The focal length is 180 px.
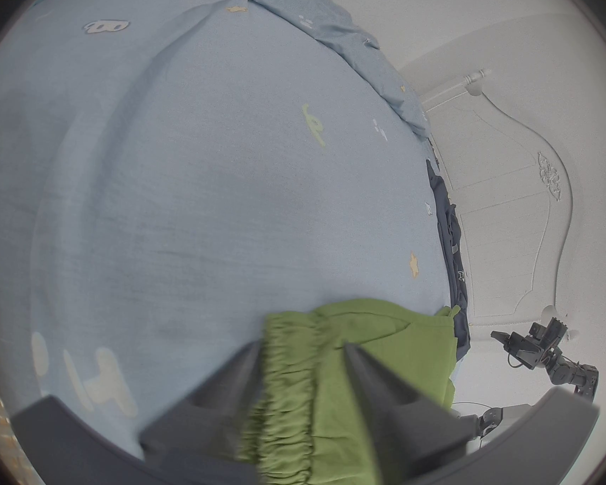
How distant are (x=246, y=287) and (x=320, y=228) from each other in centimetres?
6.7

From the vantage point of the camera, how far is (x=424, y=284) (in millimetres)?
262

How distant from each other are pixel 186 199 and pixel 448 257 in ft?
1.947

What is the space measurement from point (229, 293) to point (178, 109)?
0.353 ft

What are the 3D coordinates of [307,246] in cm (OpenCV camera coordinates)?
(0.3, 0.2, 11.9)

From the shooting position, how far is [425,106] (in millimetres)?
858

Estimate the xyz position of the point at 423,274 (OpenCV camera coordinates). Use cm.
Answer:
(19.9, 5.1, 26.6)

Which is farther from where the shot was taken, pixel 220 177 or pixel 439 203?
pixel 439 203

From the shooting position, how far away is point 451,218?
1.998ft

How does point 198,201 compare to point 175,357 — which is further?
point 198,201

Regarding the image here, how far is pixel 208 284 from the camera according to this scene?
75 millimetres

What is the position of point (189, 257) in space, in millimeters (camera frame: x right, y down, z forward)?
(-50, 6, 73)

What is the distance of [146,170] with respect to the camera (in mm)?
66

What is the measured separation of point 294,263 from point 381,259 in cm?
11.1

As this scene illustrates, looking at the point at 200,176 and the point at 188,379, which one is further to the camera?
the point at 200,176

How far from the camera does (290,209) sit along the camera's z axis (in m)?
0.116

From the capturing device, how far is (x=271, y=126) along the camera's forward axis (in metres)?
0.121

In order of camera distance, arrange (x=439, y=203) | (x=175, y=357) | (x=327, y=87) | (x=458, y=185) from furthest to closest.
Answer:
(x=458, y=185) > (x=439, y=203) > (x=327, y=87) > (x=175, y=357)

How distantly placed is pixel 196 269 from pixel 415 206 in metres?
0.356

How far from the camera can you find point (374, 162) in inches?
8.85

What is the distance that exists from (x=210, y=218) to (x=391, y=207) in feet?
0.718

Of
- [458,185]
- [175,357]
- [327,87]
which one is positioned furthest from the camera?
[458,185]

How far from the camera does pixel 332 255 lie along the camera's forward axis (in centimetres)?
13.2
